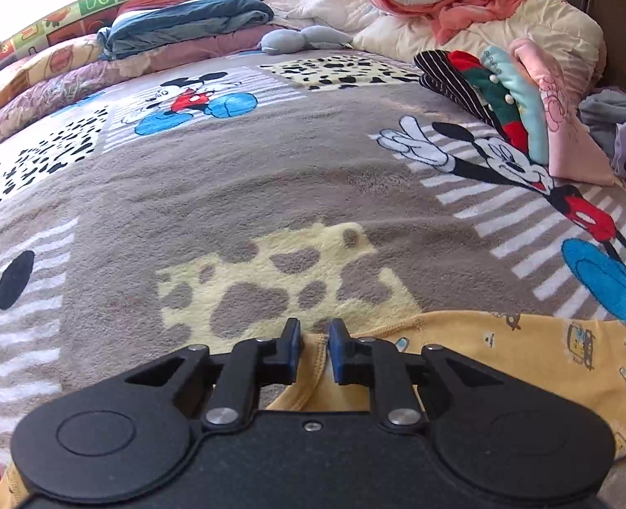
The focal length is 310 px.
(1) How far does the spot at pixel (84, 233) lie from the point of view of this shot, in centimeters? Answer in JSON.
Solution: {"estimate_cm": 20.8}
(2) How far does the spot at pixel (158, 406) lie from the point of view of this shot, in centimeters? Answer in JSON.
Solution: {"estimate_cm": 5.8}
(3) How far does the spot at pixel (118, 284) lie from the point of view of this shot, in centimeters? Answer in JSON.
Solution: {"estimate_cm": 17.5}
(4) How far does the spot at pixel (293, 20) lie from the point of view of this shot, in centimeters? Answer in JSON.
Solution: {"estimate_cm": 81.6}
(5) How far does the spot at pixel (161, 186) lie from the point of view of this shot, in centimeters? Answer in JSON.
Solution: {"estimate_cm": 24.8}
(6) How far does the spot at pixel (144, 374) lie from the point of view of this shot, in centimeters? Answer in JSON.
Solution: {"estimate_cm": 7.4}
